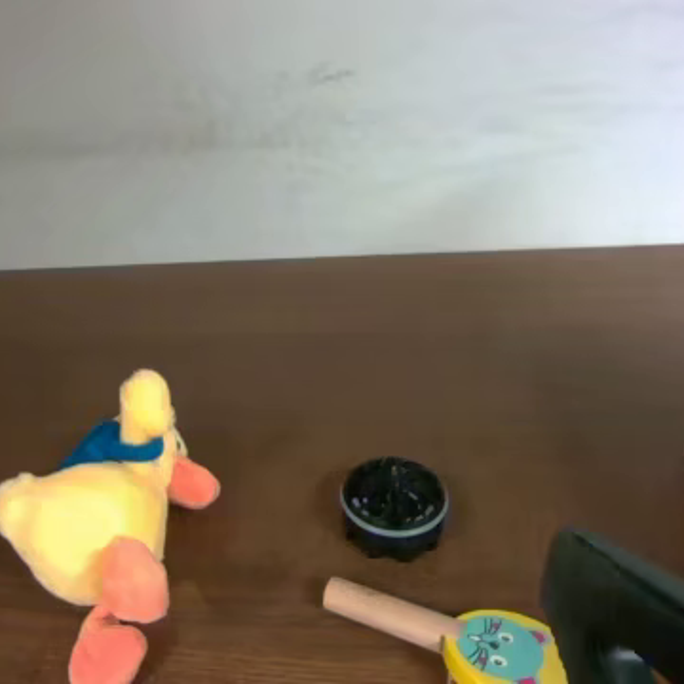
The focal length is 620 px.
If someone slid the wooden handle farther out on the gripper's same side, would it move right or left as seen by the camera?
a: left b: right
b
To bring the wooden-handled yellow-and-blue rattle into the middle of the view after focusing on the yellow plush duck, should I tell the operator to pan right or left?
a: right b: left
a
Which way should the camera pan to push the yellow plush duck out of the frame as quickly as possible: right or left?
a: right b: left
a
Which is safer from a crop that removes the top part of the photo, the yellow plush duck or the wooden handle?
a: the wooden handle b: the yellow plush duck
a
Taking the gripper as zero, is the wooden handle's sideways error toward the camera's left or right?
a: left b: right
b
